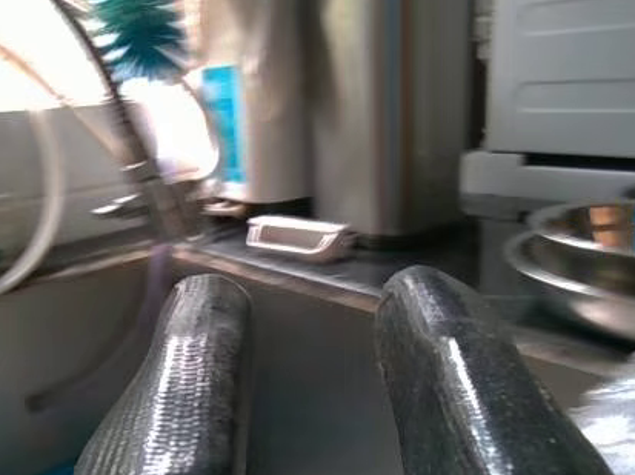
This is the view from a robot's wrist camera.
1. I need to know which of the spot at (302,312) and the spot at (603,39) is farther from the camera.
the spot at (603,39)
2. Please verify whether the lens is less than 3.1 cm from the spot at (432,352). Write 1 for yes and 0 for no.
0
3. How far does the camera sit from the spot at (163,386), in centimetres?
6.5 cm
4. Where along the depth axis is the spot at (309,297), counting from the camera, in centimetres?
43.5 cm
